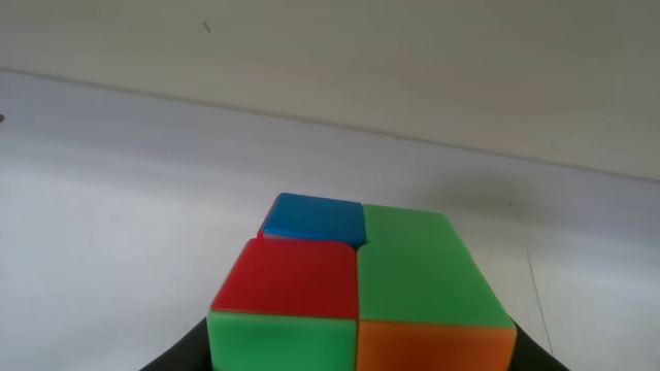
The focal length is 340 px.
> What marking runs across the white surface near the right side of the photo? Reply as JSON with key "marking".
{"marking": "thin dark line"}
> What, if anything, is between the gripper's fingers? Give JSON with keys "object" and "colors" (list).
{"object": "cube-like block with colored squares", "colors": ["blue", "green", "red", "orange"]}
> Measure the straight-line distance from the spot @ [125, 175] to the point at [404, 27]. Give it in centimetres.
16.7
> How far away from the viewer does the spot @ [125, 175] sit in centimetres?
18.0
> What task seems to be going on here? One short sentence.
The gripper seems to be picking up or placing a multicolored cube-like object on a white surface.
